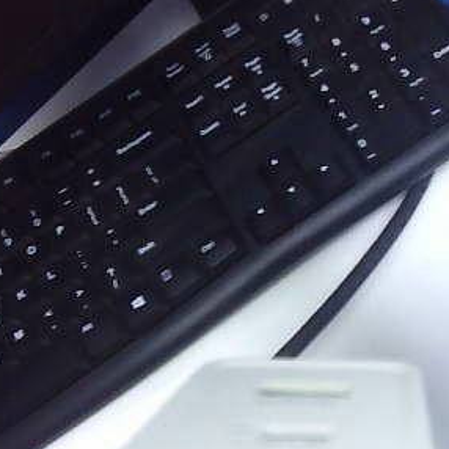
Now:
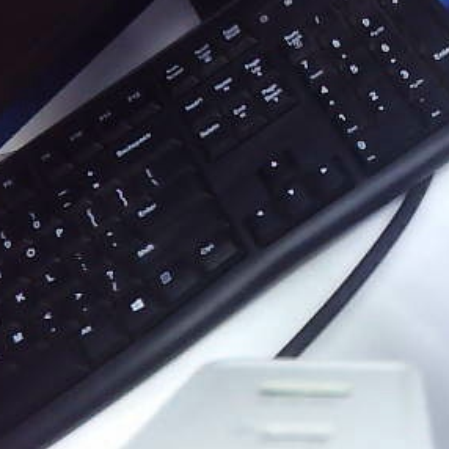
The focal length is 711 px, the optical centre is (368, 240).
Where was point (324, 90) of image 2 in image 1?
[324, 88]
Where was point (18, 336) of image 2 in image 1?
[18, 334]
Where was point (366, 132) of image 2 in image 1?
[366, 130]
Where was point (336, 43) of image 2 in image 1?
[336, 41]
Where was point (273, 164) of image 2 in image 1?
[273, 162]
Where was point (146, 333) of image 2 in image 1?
[147, 331]
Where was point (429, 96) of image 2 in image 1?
[429, 94]
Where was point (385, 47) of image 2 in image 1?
[385, 46]
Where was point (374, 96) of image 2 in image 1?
[374, 94]
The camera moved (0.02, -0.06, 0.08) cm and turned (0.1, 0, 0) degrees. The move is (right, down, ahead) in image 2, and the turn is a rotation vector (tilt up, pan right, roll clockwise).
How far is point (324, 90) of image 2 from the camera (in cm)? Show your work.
Same point in image 1: (324, 88)
Lens distortion: small
With the camera's turn undone = (324, 88) rotated by (-0.1, 0, 0) degrees = (324, 89)
Shift in y = 89 − 90 = -1 px, too small to triangulate
Depth ≈ 36.7 cm
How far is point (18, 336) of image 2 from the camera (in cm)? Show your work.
Same point in image 1: (18, 334)
Lens distortion: small
With the camera's turn undone = (18, 334) rotated by (-0.1, 0, 0) degrees = (18, 335)
Shift in y = 335 − 336 = -1 px, too small to triangulate
Depth ≈ 36.3 cm
